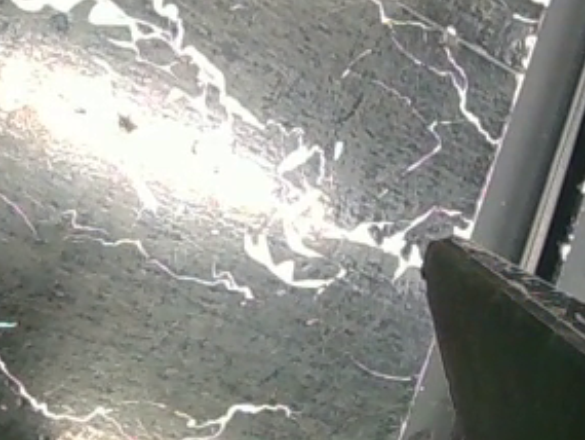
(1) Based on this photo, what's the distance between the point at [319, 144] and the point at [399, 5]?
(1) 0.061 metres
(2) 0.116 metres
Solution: 1
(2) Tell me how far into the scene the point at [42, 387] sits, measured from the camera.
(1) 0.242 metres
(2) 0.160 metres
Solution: 1
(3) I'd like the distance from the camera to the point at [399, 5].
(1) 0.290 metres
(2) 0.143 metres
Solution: 1
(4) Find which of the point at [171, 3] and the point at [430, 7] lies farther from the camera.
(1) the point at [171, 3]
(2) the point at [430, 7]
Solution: 2
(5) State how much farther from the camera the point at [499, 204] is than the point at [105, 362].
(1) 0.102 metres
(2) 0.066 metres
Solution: 2
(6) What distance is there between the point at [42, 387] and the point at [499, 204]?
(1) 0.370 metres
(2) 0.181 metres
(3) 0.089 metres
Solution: 2
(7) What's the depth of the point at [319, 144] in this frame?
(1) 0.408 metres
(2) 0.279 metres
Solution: 2
